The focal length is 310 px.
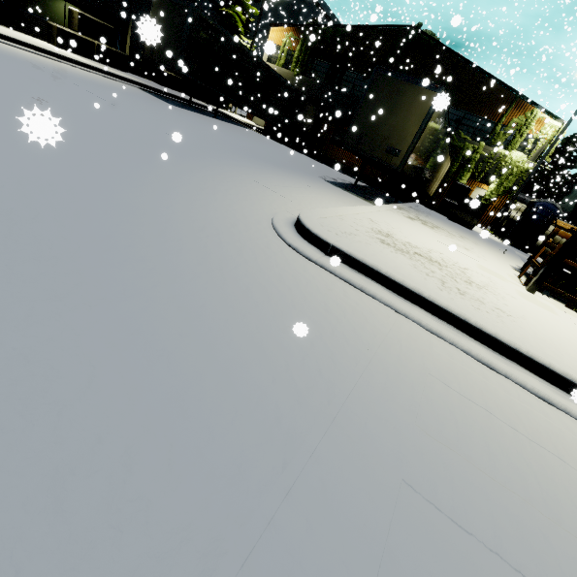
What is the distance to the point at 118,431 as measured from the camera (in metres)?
1.50

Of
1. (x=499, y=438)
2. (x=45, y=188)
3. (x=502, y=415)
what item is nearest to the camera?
(x=499, y=438)

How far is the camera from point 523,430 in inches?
111

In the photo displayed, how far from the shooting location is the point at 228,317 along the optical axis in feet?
8.55

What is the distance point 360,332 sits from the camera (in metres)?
3.24

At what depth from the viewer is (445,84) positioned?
2279 cm

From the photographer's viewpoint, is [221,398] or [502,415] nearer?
[221,398]

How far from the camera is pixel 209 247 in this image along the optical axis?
11.9 ft

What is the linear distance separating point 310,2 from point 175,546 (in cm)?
5657

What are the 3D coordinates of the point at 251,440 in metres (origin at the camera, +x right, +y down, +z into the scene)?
(-0.21, 0.86, 1.73)

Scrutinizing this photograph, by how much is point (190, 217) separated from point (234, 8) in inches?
1253

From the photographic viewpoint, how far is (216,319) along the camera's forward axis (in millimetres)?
2524

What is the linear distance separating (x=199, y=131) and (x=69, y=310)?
451 inches

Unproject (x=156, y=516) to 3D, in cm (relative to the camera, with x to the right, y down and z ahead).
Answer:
(-55, 96, 127)

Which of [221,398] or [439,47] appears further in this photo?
[439,47]

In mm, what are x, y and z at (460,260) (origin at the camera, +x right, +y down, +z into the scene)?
(4122, -667, 7517)

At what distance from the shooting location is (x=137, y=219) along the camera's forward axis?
3.54m

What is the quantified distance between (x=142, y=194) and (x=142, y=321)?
8.79 feet

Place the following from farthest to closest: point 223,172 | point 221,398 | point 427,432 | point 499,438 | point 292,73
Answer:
point 292,73 → point 223,172 → point 499,438 → point 427,432 → point 221,398

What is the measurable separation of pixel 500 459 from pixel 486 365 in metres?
1.54

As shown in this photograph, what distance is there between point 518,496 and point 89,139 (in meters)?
7.38

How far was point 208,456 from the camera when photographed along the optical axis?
5.13ft

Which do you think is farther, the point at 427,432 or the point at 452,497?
the point at 427,432
